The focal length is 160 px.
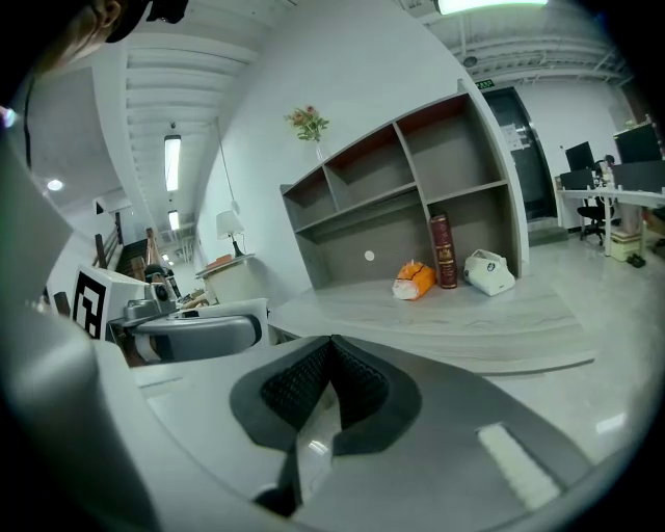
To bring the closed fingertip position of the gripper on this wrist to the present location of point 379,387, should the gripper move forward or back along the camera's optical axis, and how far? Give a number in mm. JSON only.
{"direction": "back", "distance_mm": 46}

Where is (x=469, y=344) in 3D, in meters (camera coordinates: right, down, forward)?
(0.258, 0.156, 0.224)

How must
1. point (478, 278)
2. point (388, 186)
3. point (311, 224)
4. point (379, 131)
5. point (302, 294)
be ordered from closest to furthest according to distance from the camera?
1. point (478, 278)
2. point (379, 131)
3. point (388, 186)
4. point (311, 224)
5. point (302, 294)

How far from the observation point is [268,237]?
1231 mm

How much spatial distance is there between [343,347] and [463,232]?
616 millimetres

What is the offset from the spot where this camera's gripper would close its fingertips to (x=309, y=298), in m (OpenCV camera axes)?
(-0.114, 0.126, 0.657)

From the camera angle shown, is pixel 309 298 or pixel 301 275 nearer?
pixel 309 298

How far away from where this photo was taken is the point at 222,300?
3.357ft

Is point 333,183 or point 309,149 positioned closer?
point 333,183

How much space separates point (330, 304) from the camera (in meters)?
0.620

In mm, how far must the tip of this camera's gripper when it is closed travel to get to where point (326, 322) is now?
417

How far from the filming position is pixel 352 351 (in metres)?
0.084

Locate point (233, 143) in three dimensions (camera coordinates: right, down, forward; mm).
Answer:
(-1004, -1193, 1189)

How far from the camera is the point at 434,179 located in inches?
18.46

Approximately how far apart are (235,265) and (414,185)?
120.5cm

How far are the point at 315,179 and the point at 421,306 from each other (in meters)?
0.693

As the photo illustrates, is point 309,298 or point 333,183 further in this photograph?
point 309,298

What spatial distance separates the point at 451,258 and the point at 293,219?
72.9 cm

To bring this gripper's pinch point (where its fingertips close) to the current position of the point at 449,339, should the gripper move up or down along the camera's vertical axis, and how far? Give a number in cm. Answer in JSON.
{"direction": "down", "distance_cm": 10.3}

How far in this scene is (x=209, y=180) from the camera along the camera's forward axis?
1833 millimetres

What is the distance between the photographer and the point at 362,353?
82mm

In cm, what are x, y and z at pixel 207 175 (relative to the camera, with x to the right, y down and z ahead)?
(-195.7, -136.2, 185.6)

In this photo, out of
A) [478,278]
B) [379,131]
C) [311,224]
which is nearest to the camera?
[478,278]

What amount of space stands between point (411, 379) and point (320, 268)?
2.815 ft

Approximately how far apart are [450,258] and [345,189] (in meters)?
0.500

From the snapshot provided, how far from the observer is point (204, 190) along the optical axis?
6.953ft

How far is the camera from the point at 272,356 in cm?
7.5
